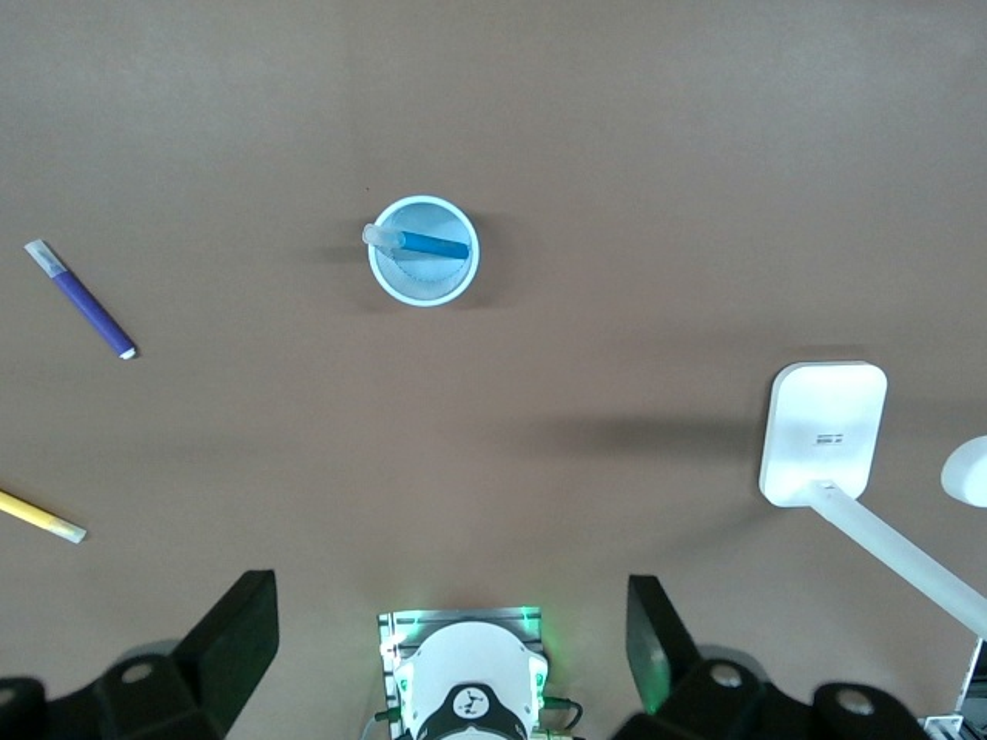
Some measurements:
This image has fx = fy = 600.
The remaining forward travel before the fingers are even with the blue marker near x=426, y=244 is 37.8 centimeters.
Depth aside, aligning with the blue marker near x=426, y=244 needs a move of 4.8 centimeters to the left and 12.9 centimeters up.
